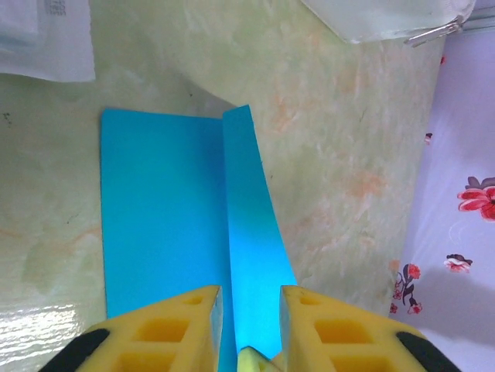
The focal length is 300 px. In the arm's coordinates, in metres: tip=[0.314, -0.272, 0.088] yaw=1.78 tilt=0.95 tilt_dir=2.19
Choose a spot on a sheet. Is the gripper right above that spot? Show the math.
Sheet: at (162, 217)
Where the gripper would land: (125, 230)
Offset right in the picture ~ 0.020 m
Offset up in the picture ~ 0.002 m
Picture right, in the arm's axes = (cos(yaw), sin(yaw)) = (cos(1.78), sin(1.78)) = (-0.208, 0.978)
Picture up, in the arm's axes = (-sin(yaw), cos(yaw)) = (-0.978, -0.208)
Move = offset right * picture right + offset up * picture up = 0.020 * (-0.208, 0.978) + 0.002 * (-0.978, -0.208) = (-0.006, 0.019) m
Target = tip + move = (0.314, -0.272) + (-0.006, 0.019) = (0.308, -0.253) m
Distance to move = sqrt((-0.006)**2 + 0.019**2) = 0.01992 m
Lined up (within 0.02 m)? 0.01992 < 0.02, so yes
